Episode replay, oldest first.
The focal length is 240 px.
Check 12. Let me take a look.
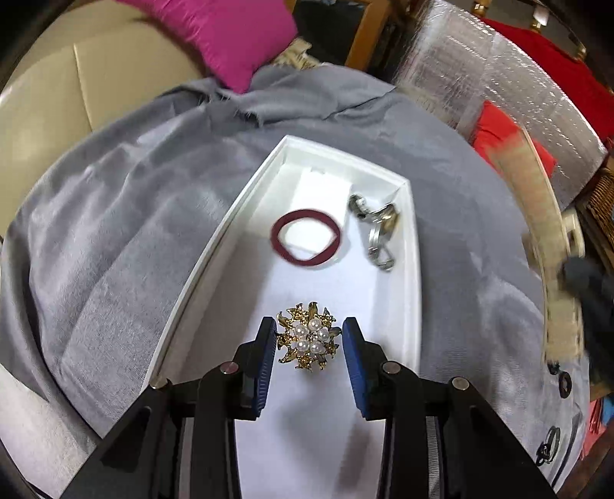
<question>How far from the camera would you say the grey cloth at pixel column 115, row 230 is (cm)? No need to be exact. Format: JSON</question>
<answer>{"value_cm": 16}</answer>
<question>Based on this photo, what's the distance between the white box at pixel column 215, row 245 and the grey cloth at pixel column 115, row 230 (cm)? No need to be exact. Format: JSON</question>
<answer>{"value_cm": 12}</answer>
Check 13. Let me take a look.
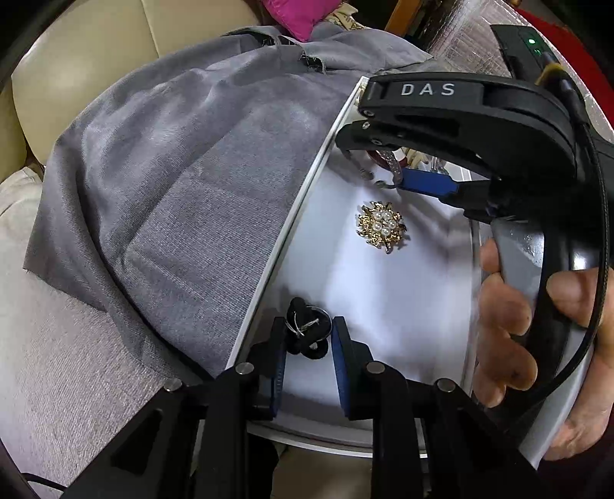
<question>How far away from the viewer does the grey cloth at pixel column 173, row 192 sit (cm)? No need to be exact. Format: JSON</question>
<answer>{"value_cm": 16}</answer>
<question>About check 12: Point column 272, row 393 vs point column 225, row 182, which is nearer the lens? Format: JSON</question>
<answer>{"value": "point column 272, row 393"}</answer>
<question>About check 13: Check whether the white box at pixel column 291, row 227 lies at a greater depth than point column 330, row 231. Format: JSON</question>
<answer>{"value": false}</answer>
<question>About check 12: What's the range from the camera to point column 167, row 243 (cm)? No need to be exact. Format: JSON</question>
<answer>{"value_cm": 17}</answer>
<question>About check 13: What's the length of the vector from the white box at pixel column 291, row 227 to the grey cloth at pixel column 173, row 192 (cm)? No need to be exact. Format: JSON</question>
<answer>{"value_cm": 11}</answer>
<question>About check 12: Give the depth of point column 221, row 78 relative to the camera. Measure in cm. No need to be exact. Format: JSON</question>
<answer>{"value_cm": 28}</answer>
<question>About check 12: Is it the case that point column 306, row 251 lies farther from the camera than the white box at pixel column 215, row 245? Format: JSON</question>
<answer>{"value": true}</answer>
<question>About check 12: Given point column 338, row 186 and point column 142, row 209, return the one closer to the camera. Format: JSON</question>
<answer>{"value": "point column 142, row 209"}</answer>
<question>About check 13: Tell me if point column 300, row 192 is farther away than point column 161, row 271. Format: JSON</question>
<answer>{"value": false}</answer>
